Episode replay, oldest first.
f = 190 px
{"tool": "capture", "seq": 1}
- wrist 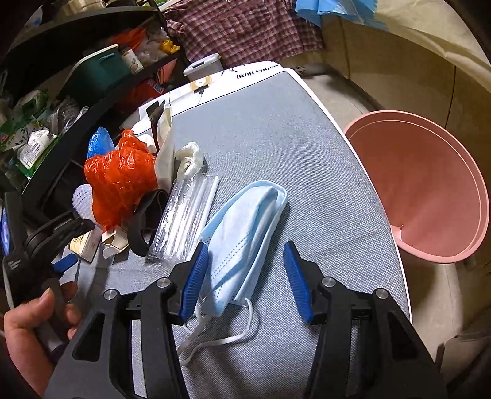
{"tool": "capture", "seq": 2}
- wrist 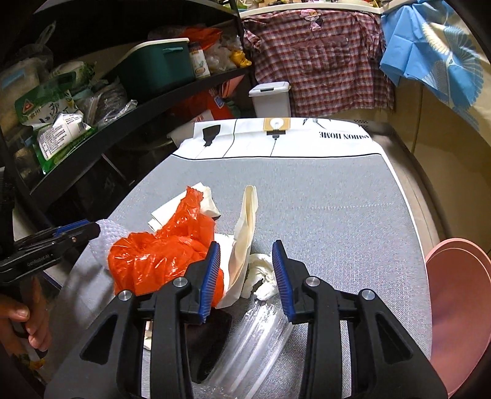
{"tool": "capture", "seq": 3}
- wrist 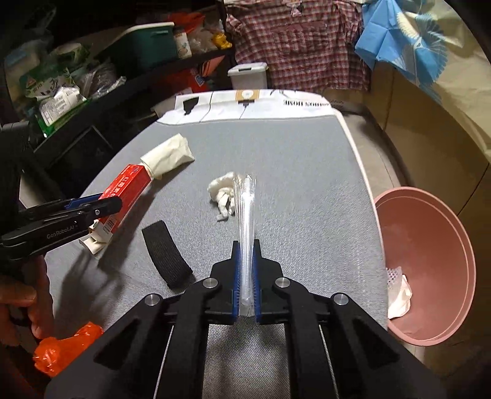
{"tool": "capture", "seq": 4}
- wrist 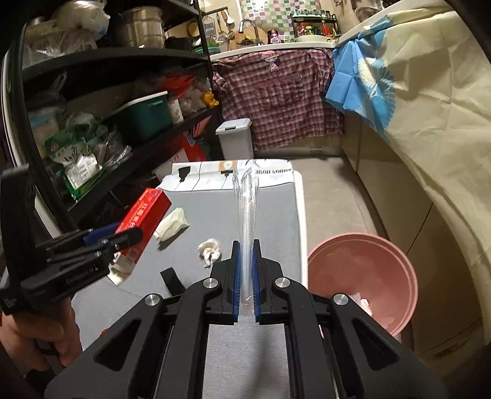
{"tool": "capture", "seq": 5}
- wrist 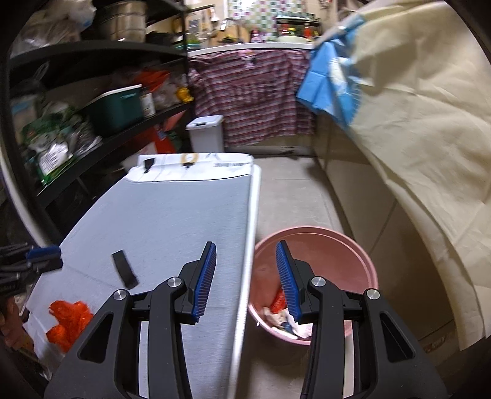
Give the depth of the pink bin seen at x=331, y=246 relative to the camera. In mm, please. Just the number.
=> 377
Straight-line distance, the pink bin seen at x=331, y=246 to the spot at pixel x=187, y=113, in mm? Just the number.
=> 1208
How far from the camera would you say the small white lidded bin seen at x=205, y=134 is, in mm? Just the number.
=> 1043
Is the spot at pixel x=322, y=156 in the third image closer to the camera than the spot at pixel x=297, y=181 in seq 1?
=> Nope.
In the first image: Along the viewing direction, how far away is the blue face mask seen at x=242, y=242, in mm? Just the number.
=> 110
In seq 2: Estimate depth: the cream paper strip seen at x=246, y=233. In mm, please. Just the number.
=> 128
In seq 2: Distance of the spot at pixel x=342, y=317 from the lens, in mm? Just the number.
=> 61
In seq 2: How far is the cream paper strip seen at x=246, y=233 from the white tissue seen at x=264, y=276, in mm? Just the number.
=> 53
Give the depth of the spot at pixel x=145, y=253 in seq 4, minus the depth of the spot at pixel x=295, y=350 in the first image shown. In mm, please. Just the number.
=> 286
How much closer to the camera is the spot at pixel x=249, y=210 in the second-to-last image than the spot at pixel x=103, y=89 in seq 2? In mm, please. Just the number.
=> 150
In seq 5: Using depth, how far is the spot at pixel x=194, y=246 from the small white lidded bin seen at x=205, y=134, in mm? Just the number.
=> 882
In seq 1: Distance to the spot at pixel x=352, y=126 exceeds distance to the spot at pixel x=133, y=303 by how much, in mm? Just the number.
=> 157
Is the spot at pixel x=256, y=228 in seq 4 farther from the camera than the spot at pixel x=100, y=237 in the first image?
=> Yep.
